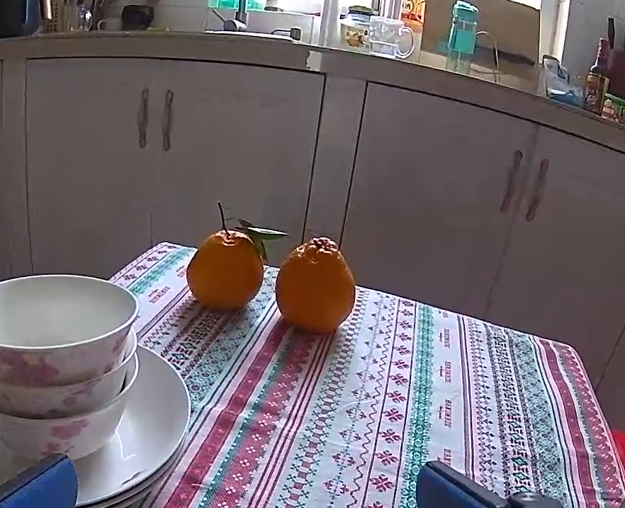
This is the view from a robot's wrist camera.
Has pixel (338, 302) got more than 700 millimetres of space between it and the camera? Reply YES or NO.
=> NO
What distance is pixel (450, 317) from the camera at in millimetres?
=> 626
Estimate the camera's range to pixel (599, 167). Measure in millimetres.
=> 1052
Tell me the distance between the camera and pixel (165, 282). Measure in millimetres.
=> 579
